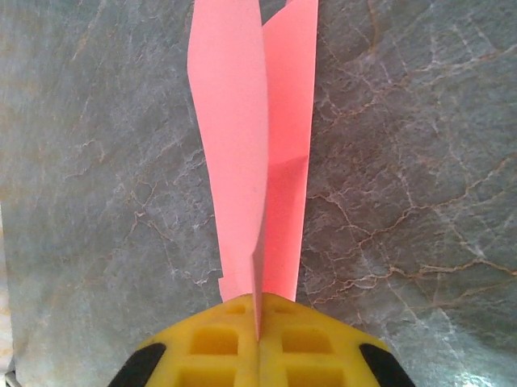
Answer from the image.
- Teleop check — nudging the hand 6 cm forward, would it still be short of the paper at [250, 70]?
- yes
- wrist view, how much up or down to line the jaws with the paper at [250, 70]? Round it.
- 6 cm up
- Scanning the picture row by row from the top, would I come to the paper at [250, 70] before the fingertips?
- yes
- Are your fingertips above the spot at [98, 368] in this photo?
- yes
